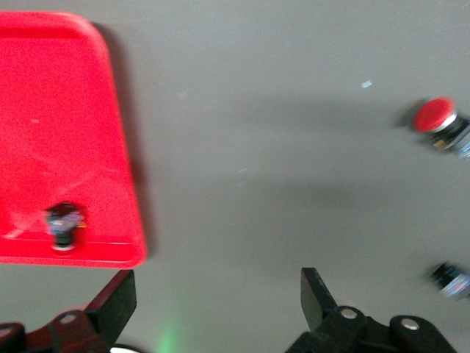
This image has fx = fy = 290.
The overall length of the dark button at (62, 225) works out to 7 centimeters.
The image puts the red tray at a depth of 36 centimeters.
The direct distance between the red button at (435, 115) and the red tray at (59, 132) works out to 44 centimeters.
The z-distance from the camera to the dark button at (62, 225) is 38 centimeters.
